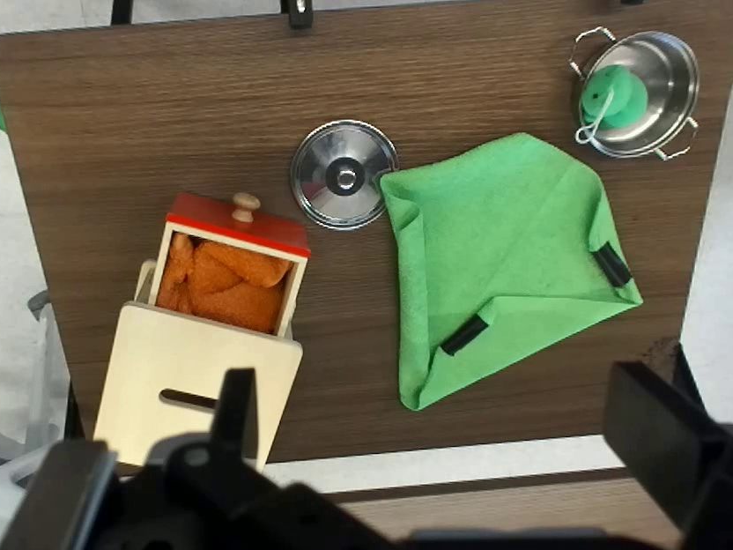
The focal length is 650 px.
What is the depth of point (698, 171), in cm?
59.5
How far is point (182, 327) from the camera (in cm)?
52.9
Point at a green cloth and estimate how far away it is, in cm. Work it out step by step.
Position in the image: (509, 256)
Edge pixels: (399, 294), (614, 220)
Span in pixels = sqrt((614 - 399)^2 + (294 - 220)^2) = 227 px
Real span ≈ 21.0 cm
Distance = focal length * real span / span in pixels = 650 * 21.0 / 227 = 60.1 cm
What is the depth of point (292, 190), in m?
0.582
